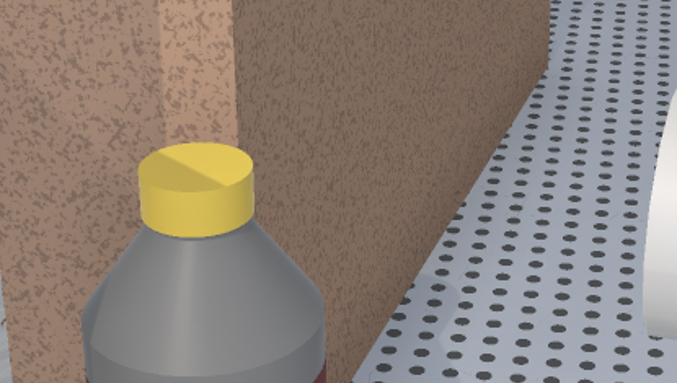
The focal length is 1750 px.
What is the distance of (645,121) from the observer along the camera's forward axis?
825 millimetres

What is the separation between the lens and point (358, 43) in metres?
0.583

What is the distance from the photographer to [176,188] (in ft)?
1.469

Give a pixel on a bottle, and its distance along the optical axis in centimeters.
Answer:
(206, 351), 45.0 centimeters

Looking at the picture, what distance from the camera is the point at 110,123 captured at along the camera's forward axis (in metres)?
0.503

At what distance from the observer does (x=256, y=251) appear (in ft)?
1.515

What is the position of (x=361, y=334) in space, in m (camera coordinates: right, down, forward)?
(0.008, 0.052, 0.633)

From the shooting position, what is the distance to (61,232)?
52.6cm

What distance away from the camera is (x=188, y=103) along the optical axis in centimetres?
49.1

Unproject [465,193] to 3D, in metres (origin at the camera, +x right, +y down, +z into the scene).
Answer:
(0.055, 0.001, 0.755)

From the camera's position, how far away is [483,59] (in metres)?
0.754
